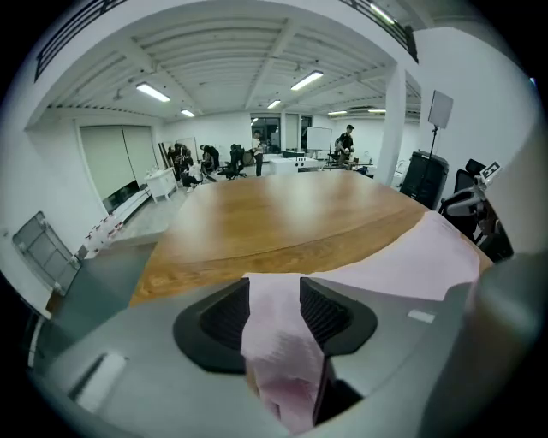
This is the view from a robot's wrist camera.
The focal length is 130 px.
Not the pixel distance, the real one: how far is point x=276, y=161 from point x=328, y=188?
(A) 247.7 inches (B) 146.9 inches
(B) 146.9 inches

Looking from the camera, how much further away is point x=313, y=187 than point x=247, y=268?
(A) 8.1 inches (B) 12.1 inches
(B) 12.1 inches

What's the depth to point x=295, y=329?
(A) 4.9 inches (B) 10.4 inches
(A) 4.9 inches

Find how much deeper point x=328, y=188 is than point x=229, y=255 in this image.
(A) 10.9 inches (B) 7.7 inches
(A) 10.9 inches

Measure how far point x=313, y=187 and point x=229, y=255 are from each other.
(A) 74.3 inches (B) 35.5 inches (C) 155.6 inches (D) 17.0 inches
(D) 17.0 inches

